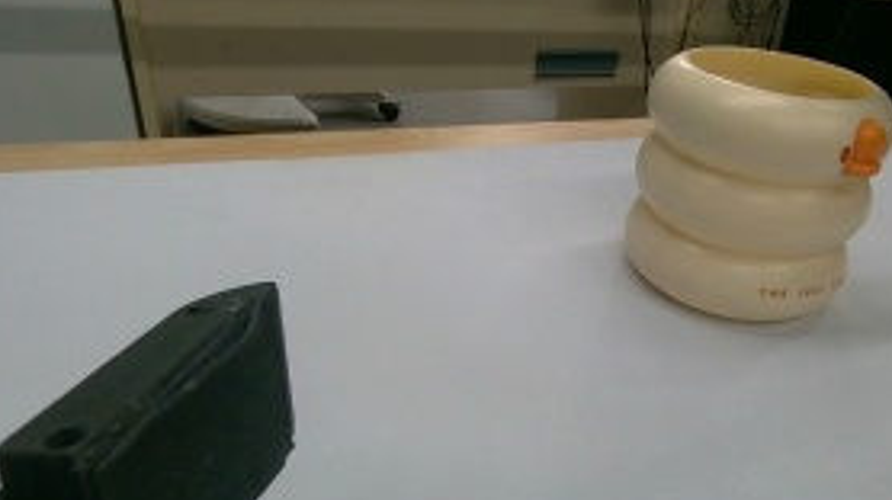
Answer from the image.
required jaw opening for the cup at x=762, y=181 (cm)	9.6
